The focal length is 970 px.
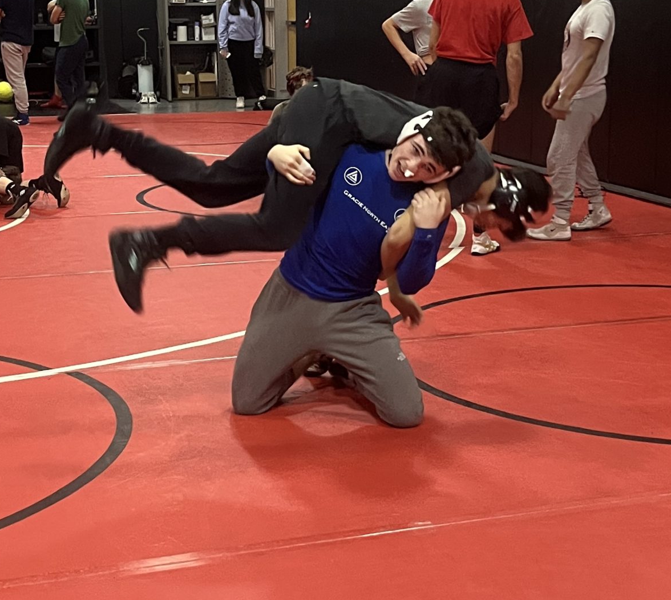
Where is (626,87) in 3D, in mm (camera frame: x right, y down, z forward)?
(2331, -1701, 7782)

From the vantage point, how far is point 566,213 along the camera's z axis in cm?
618

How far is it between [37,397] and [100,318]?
3.39 ft

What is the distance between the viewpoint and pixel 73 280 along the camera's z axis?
5194mm

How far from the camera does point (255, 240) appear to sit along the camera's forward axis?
3.12 m

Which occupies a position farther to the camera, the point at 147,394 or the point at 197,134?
the point at 197,134

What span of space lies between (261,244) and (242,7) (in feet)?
37.1

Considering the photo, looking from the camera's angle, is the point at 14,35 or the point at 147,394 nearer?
the point at 147,394

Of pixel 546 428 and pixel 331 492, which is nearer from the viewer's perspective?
pixel 331 492

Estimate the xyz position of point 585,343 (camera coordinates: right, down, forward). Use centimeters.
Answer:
(108, 19, 419)

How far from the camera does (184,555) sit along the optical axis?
245cm

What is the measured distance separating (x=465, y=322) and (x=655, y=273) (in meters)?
1.49

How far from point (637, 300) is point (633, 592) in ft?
9.05

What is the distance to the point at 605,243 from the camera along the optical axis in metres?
6.13

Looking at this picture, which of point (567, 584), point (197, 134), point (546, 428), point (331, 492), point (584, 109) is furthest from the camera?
point (197, 134)

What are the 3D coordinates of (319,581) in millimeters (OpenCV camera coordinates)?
(-38, 673, 2325)

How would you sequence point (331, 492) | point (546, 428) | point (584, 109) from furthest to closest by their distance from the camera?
point (584, 109) → point (546, 428) → point (331, 492)

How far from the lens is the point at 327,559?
2.43 meters

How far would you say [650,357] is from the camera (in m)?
3.99

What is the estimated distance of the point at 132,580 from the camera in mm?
2334

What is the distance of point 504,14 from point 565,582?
175 inches

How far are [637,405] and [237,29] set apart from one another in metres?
11.5

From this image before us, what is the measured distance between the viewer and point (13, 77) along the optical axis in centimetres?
1186
